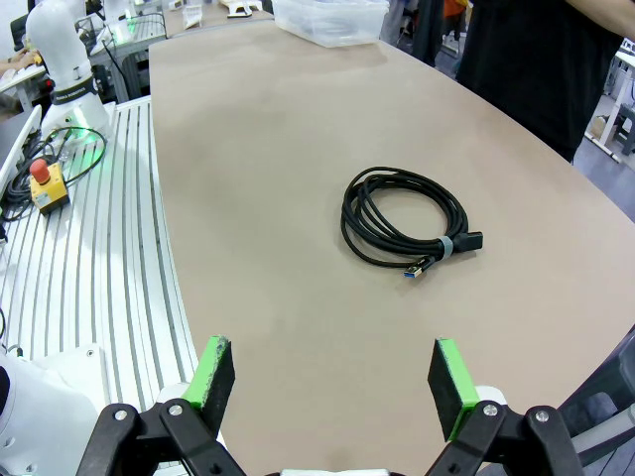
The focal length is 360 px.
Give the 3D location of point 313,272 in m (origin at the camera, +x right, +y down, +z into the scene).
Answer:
(-0.006, 0.024, 0.329)

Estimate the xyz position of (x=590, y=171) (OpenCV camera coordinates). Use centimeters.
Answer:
(198.0, -54.5, 205.7)

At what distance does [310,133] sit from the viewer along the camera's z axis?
19.41 inches

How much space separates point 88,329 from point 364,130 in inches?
19.44

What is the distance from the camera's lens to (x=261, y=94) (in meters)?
0.584

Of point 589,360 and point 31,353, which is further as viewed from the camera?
point 31,353

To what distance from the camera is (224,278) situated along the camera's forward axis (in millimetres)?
322

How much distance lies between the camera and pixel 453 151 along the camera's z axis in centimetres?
47.8

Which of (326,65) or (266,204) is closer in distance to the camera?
(266,204)

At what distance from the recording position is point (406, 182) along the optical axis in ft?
1.332

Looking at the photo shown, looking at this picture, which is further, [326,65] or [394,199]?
[326,65]

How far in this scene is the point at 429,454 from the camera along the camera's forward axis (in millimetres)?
219

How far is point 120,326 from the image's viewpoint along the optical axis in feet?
1.440

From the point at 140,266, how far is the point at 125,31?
1687 mm

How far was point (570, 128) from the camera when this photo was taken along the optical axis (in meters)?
0.607

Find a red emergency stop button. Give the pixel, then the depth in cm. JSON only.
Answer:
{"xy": [43, 174], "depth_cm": 54.7}

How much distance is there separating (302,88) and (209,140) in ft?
0.712

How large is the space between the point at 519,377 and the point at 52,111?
106.6cm
